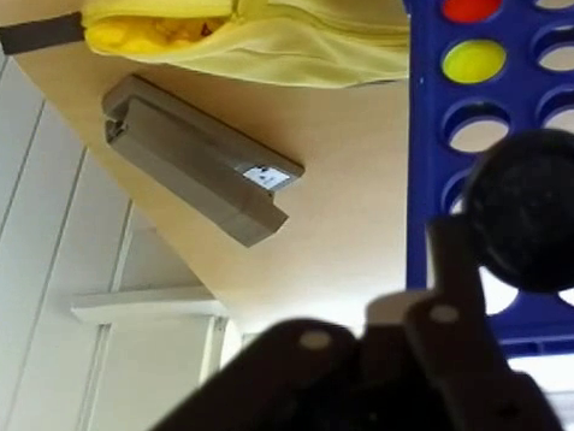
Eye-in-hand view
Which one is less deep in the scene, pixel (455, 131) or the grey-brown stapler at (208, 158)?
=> pixel (455, 131)
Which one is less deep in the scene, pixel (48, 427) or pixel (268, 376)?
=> pixel (268, 376)
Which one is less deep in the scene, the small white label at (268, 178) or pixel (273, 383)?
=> pixel (273, 383)
